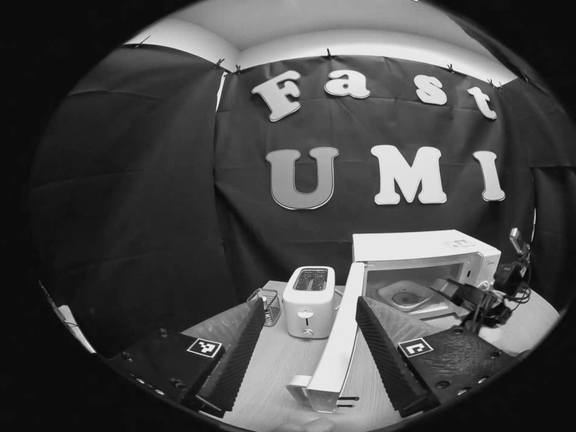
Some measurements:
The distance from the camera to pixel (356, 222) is 0.708 m.
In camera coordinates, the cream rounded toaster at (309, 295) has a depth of 0.385 m.
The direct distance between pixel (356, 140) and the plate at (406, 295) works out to 0.685 m.
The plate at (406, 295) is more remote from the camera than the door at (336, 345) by 0.292 m.
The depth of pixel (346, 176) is 0.714 m.
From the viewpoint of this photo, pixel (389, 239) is 0.492 m away.
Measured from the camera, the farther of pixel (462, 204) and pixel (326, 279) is pixel (462, 204).
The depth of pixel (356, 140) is 0.700 m.
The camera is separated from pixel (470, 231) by 0.564 m.
